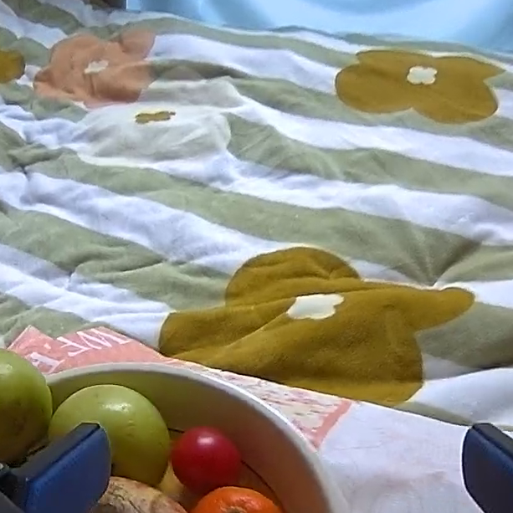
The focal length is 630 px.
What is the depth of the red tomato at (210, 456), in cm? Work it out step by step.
True span ≈ 2.9 cm
Opposite edges: (173, 469), (236, 448)
Span in pixels = sqrt((236 - 173)^2 + (469 - 448)^2) = 66 px
Distance from the camera = focal length * true span / span in pixels = 630 * 2.9 / 66 = 27.7 cm
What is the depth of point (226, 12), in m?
1.44
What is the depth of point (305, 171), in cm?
81.8
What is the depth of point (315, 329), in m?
0.58
